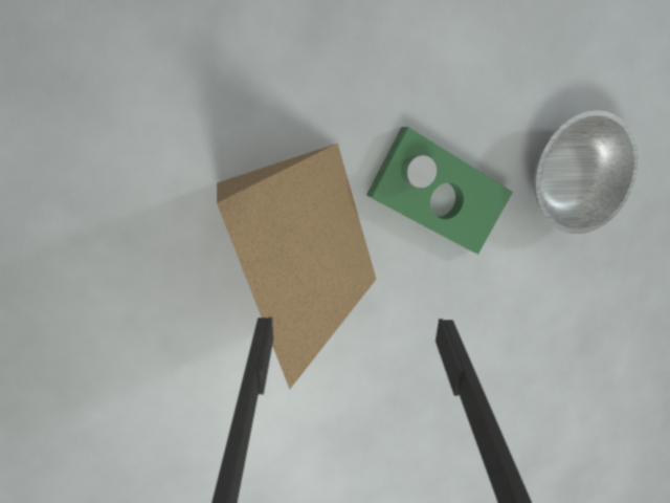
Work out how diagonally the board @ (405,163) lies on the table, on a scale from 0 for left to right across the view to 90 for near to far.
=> 28°.
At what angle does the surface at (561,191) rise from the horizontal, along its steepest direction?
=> 0°.
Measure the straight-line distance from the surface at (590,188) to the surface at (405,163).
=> 5.6 inches.
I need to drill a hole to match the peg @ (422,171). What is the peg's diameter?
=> 0.7 inches.
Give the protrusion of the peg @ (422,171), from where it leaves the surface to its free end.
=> 0.4 inches.
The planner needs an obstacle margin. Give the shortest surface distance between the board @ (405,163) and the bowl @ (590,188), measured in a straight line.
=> 0.5 inches.
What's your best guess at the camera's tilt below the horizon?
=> 69°.
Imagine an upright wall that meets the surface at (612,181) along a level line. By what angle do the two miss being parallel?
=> 39°.
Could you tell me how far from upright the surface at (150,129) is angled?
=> 90°.
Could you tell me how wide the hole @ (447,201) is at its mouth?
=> 0.9 inches.
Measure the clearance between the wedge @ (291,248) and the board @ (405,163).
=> 0.3 inches.
